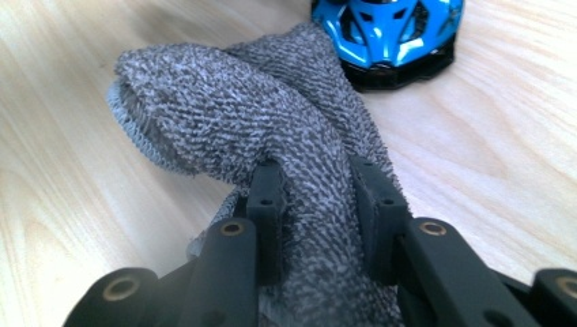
1. distance from camera to pixel x=271, y=206? In centimetres, please.
7.2 cm.
2. depth of pixel x=158, y=153
In centimetres, please.
9.4 cm.
3. What depth would a depth sensor at the camera report for pixel x=189, y=220? In centimetres, please.
13.2 cm.
4. What's the depth to pixel x=193, y=181? In centimetres, please.
14.0 cm.
